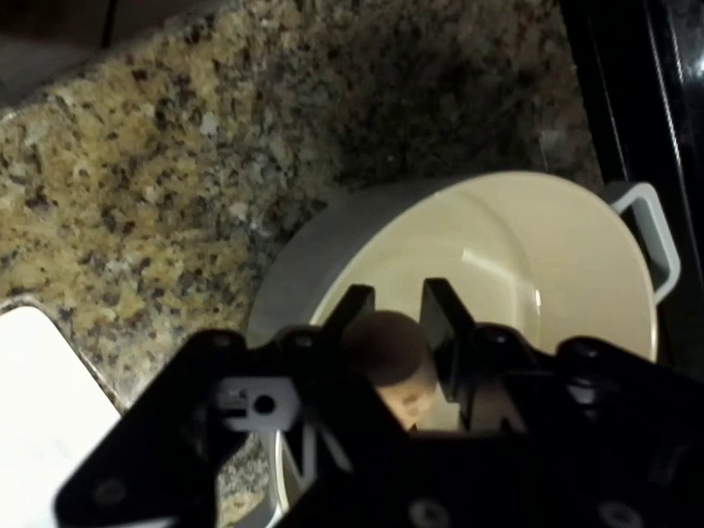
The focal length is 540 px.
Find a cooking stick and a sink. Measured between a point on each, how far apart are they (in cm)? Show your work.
Cooking stick: pixel (390, 350), depth: about 13.2 cm
Sink: pixel (18, 396), depth: about 30.5 cm
Offset in the image plane: about 18.9 cm
Depth offset = 30.5 - 13.2 = 17.3 cm
Distance = sqrt(offset in the image plane^2 + depth offset^2) = sqrt(18.9^2 + 17.3^2) = 25.6 cm
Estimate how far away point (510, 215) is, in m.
0.353
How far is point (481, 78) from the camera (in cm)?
36.6
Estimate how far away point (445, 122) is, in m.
0.363
